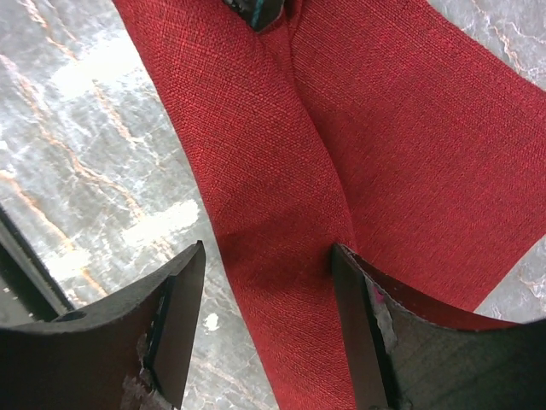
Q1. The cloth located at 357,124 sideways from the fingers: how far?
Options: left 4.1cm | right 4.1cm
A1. right 4.1cm

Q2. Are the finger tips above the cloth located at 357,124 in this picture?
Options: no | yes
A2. no

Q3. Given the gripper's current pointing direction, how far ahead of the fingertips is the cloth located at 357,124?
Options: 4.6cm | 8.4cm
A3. 4.6cm

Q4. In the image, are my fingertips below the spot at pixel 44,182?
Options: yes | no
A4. yes

